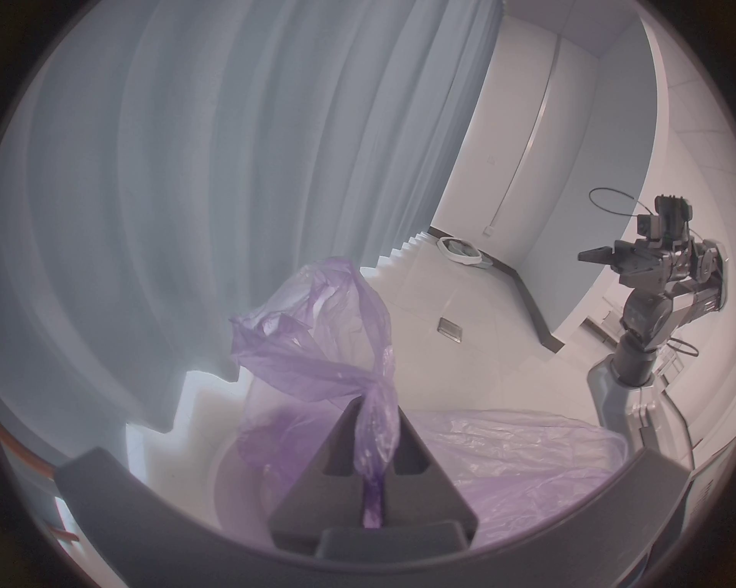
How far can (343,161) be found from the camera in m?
0.456

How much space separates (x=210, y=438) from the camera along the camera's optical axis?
30.7 cm

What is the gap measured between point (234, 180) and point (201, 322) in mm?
275

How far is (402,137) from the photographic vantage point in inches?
22.10

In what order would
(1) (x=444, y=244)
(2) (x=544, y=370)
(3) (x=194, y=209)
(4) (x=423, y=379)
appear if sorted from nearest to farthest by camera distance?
(3) (x=194, y=209) < (4) (x=423, y=379) < (2) (x=544, y=370) < (1) (x=444, y=244)

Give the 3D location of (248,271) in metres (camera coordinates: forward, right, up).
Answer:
(0.458, -0.303, 0.059)

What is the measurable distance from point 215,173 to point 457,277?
144.4 cm

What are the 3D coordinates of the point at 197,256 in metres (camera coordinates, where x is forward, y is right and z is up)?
(0.230, -0.246, 0.055)

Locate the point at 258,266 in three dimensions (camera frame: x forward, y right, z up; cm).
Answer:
(46.6, -28.0, 7.1)

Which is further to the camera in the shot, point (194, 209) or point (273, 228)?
point (273, 228)

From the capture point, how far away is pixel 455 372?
2.132 feet

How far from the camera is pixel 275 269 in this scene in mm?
478

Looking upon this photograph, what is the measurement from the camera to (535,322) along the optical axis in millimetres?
1142

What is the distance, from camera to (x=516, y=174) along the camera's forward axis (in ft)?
4.682

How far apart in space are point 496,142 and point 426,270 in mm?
1488

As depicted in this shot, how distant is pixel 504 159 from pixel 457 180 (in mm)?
521

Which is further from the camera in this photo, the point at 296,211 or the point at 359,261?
the point at 359,261

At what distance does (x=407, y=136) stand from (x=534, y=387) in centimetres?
117.5

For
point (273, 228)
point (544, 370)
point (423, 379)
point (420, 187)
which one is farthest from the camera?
point (420, 187)

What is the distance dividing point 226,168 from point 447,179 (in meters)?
1.931

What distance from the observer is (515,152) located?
1340mm

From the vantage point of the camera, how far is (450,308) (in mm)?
1005

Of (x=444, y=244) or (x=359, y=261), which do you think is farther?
(x=444, y=244)
